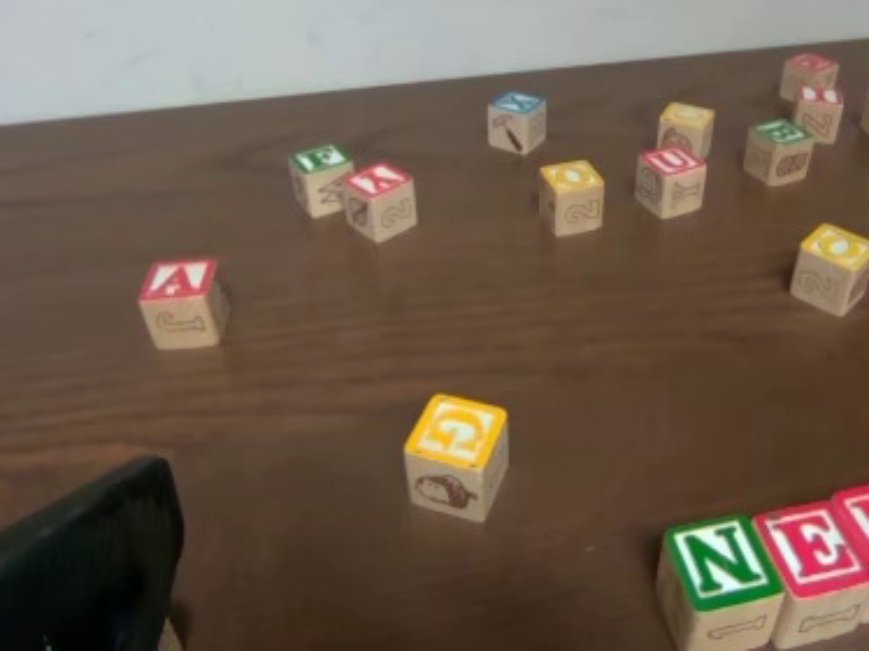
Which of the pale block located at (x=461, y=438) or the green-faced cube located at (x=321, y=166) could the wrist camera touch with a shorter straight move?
the pale block

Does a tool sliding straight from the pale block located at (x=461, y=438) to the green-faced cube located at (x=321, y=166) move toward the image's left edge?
yes

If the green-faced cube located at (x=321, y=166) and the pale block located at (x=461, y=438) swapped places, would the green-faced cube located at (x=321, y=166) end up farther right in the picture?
yes

